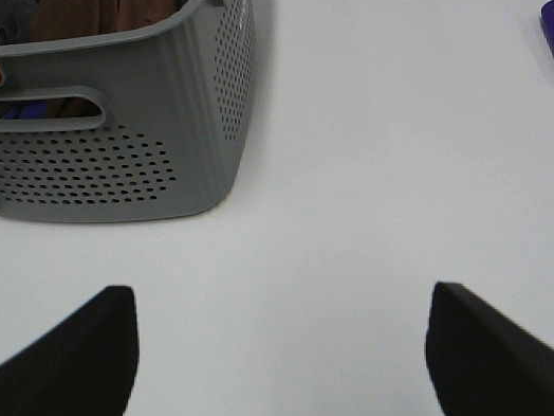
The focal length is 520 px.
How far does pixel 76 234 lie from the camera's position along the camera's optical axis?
18.24 inches

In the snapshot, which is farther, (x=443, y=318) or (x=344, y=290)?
(x=344, y=290)

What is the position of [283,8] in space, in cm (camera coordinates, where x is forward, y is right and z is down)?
(66.2, 0.9, -25.6)

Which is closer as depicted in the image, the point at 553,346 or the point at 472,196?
the point at 553,346

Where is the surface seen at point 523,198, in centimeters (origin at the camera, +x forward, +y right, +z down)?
(43.9, 20.7, -0.8)

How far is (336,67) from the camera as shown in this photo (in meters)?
0.576

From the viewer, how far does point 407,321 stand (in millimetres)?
381

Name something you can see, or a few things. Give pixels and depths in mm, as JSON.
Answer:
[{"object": "basket", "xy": [125, 156], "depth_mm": 389}]

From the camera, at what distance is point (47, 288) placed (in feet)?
1.416

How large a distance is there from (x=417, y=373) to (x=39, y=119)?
0.311 m

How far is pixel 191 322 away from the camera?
39.8 cm

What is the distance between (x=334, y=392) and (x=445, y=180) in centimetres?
21.1

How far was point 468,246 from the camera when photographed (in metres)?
0.415

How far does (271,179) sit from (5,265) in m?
0.238

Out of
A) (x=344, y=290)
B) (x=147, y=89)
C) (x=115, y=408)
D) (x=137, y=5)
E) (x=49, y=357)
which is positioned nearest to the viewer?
(x=49, y=357)

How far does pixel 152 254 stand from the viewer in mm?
441

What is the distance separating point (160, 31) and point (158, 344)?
221 mm

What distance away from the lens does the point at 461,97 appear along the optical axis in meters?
0.524
